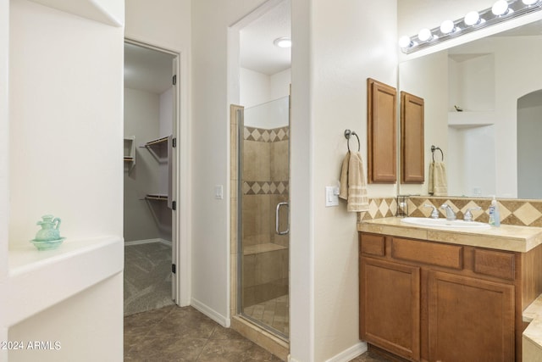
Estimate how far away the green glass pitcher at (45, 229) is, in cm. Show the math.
Edge pixels: (34, 237), (61, 237)
Actual size ~ 9.1 cm
Size in the image = 61 - 34 = 27 px
Focal length ~ 320 px
Distance from the camera = focal length * actual size / size in the image = 320 * 9.1 / 27 = 107.9 cm
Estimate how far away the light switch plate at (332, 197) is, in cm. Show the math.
Edge pixels: (331, 186), (332, 206)
Actual size ~ 13.2 cm
Size in the image = sqrt((332 - 331)**2 + (206 - 186)**2) = 20 px
Distance from the camera = focal length * actual size / size in the image = 320 * 13.2 / 20 = 211.2 cm
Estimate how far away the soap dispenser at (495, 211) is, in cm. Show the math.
Edge pixels: (494, 195), (494, 226)
Actual size ~ 18.9 cm
Size in the image = 226 - 195 = 31 px
Distance from the camera = focal length * actual size / size in the image = 320 * 18.9 / 31 = 195.1 cm
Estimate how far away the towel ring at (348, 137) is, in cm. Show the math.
Edge pixels: (353, 131), (358, 152)
Actual size ~ 14.7 cm
Size in the image = sqrt((358 - 353)**2 + (152 - 131)**2) = 22 px
Distance from the camera = focal length * actual size / size in the image = 320 * 14.7 / 22 = 213.8 cm
